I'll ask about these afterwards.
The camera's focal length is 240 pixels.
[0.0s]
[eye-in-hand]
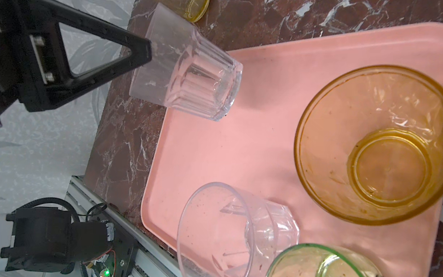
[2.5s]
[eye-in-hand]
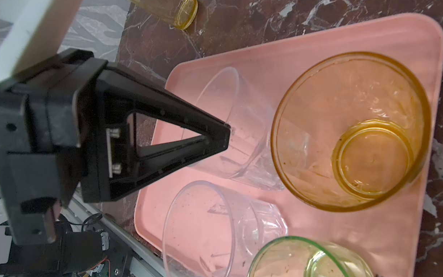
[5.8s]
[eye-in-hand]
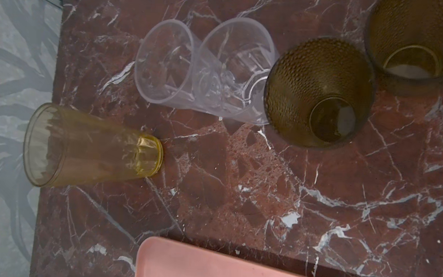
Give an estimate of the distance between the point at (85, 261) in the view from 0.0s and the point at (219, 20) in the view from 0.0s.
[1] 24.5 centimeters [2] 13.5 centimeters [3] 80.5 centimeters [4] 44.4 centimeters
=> [4]
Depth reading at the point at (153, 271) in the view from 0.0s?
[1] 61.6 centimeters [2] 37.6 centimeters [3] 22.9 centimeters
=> [2]
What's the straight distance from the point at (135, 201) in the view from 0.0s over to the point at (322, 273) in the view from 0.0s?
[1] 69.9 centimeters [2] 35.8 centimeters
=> [2]
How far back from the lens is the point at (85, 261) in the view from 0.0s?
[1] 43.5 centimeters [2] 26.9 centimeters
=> [1]
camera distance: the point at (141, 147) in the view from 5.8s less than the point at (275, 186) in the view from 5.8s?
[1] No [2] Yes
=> [1]
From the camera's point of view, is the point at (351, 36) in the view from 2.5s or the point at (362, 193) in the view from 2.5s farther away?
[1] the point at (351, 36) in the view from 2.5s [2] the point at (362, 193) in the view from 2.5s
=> [1]
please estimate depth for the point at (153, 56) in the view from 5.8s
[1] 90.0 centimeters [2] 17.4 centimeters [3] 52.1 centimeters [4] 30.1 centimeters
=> [4]
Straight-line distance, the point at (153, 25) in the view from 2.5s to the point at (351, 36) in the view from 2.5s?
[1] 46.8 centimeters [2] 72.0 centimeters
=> [1]
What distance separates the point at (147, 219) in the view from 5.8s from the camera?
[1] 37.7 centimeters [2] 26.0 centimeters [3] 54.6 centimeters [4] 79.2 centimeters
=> [1]
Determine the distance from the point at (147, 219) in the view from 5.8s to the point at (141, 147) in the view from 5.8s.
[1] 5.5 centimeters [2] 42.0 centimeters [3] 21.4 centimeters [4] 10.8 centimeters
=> [4]
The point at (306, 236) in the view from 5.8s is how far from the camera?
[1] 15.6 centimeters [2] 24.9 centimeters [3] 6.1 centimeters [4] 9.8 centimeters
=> [2]
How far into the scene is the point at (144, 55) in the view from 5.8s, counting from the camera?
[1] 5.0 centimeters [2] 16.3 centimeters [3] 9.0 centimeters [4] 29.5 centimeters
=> [4]
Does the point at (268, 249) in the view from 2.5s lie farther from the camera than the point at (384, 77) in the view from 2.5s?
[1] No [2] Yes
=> [2]
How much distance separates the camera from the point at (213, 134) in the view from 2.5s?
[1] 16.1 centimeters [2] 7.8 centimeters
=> [1]
